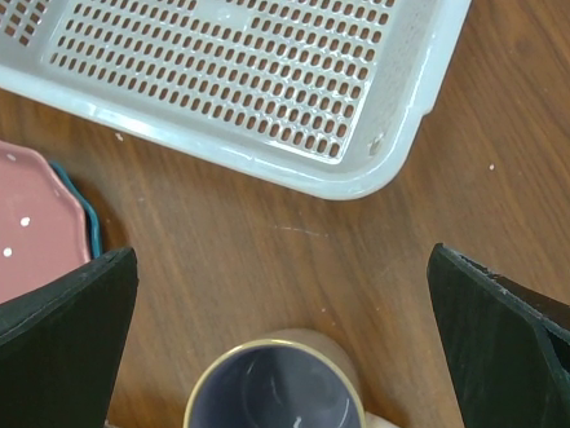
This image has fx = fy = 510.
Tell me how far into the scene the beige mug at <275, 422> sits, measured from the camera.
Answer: ~342 mm.
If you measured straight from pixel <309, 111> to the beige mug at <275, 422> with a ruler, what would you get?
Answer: ~218 mm.
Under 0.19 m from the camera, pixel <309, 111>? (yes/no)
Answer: No.
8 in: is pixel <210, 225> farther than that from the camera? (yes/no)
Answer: Yes.
